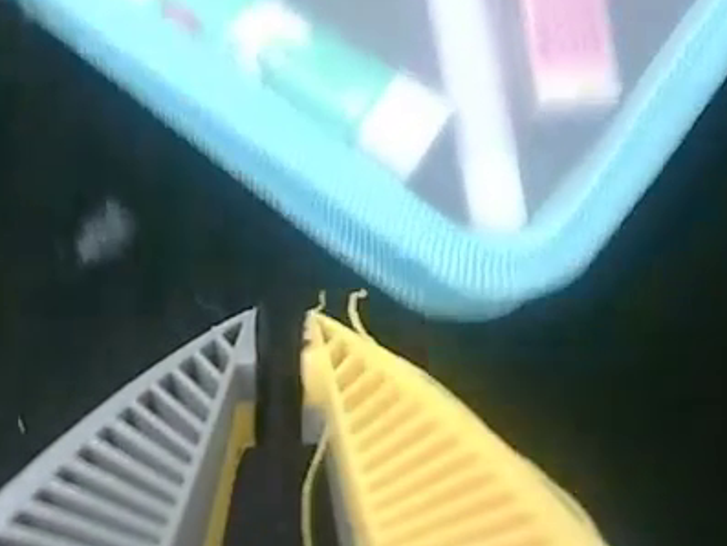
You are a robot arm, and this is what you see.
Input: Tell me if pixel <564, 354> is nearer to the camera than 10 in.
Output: yes
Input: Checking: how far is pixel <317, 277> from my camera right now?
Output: 167 mm
